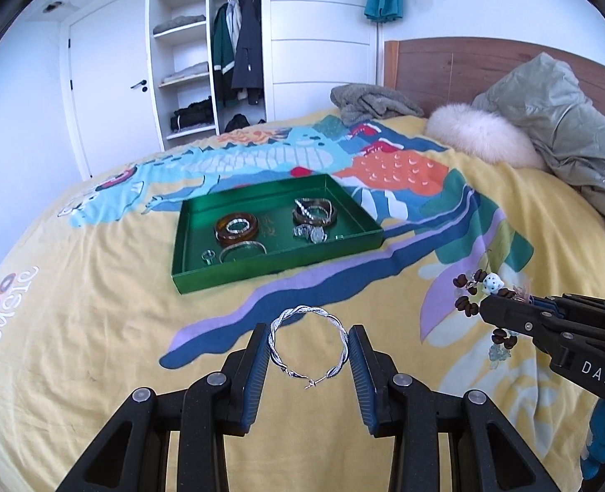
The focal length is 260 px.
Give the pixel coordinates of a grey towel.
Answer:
[369, 98]

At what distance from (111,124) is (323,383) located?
2501 mm

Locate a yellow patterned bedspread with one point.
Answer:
(75,312)

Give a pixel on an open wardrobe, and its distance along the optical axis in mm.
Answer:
(212, 55), 1194 mm

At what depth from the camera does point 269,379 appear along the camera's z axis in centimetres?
22.1

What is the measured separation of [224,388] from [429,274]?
0.310 metres

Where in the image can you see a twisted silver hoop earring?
[307,312]

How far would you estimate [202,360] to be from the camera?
235 millimetres

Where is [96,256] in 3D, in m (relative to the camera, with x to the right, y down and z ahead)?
(-0.400, 0.011, 0.376)

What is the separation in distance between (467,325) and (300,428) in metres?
0.218

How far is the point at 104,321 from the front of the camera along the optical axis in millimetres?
267

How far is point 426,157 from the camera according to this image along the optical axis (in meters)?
0.504

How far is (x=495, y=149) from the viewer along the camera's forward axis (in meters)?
0.396

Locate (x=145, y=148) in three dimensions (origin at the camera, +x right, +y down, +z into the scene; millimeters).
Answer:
(-1374, -874, 1826)

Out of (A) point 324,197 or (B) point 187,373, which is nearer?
(B) point 187,373

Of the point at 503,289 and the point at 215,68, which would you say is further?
the point at 215,68

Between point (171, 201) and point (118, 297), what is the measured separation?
0.906 ft

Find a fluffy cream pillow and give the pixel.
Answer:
(474, 131)

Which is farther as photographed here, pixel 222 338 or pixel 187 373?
pixel 222 338

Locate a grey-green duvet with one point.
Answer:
(560,117)

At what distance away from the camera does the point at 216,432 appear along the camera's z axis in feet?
0.177

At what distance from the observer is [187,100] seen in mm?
1646

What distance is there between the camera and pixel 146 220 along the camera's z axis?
1.541 feet
